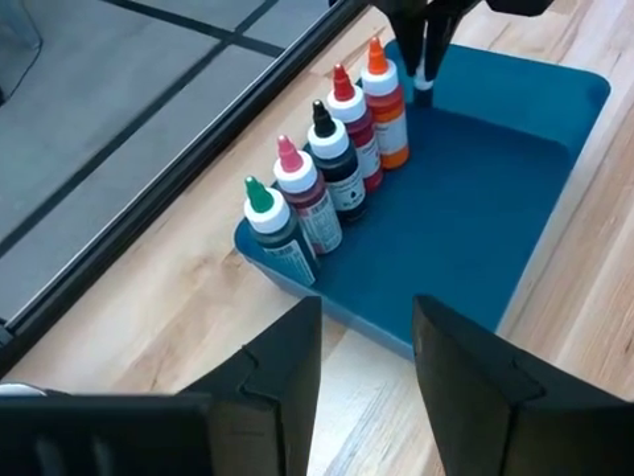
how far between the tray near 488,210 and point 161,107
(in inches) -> around 76.9 in
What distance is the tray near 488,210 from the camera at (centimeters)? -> around 35.0 cm
